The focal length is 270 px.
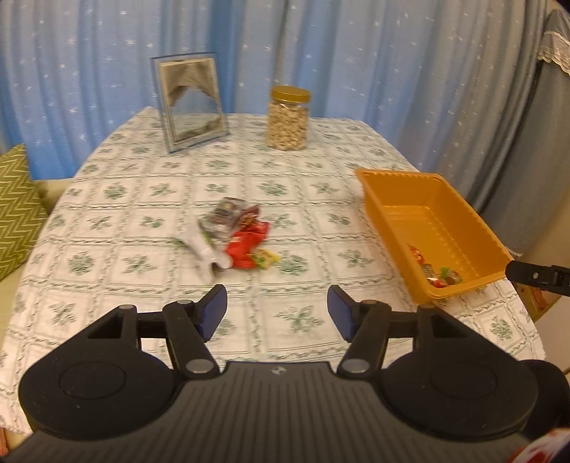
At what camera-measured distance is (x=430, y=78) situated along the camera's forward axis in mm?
796

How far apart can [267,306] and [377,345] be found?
0.244 metres

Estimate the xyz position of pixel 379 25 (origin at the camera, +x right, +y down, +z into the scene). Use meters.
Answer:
(0.334, -0.655, 0.642)

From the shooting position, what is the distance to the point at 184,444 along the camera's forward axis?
3.5 cm

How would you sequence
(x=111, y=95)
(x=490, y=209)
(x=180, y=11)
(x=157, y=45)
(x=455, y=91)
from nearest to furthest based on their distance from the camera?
1. (x=180, y=11)
2. (x=157, y=45)
3. (x=111, y=95)
4. (x=455, y=91)
5. (x=490, y=209)

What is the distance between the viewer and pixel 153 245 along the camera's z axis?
0.352 m

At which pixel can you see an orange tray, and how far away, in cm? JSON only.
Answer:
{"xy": [392, 177], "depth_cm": 45.6}

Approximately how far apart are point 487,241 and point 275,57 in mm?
758

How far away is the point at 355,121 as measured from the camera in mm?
863

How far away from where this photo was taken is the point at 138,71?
0.675 meters

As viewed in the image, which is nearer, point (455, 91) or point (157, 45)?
point (157, 45)

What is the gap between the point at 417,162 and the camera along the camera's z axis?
3.310ft

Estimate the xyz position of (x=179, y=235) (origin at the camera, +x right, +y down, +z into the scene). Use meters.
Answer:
(-0.146, 0.014, 0.375)

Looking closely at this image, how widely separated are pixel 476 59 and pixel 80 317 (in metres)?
1.534

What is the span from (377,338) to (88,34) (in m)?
1.041

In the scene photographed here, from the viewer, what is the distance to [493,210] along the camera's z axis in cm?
106.0

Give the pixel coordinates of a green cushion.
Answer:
(14, 209)

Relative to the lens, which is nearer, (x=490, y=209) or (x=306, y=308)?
(x=306, y=308)

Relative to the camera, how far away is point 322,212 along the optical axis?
1.462 ft
